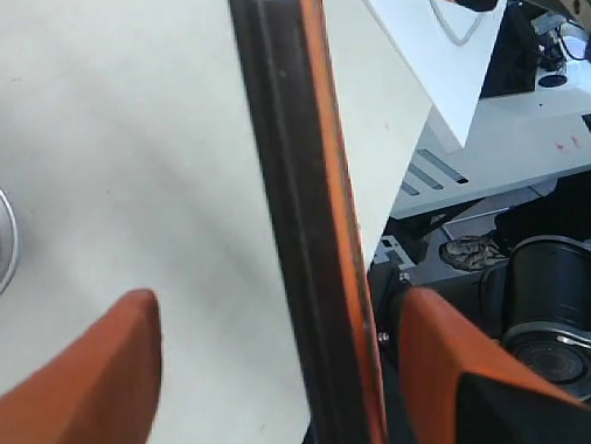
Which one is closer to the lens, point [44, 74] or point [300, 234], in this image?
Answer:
Point [300, 234] is nearer.
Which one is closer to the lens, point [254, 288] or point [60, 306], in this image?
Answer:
Point [60, 306] is nearer.
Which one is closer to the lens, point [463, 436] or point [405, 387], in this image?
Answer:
Point [463, 436] is nearer.
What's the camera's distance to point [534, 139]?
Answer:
It's 154 cm away.
